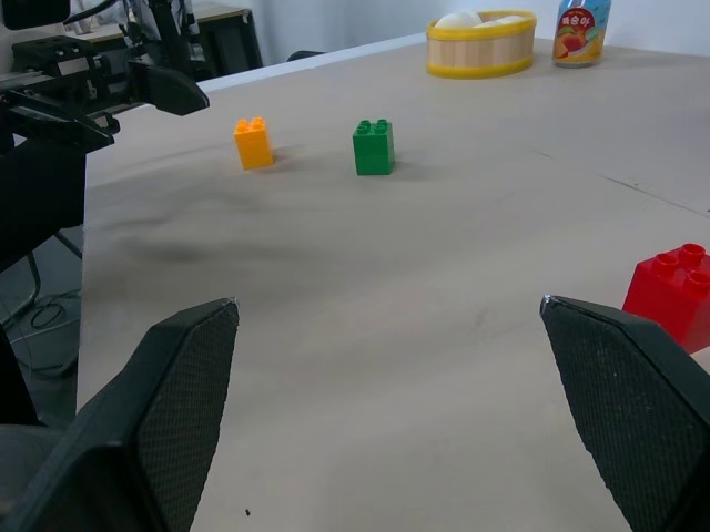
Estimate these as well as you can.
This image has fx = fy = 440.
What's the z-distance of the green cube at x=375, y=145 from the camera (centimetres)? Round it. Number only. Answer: 37
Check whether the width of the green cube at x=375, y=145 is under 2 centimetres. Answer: No
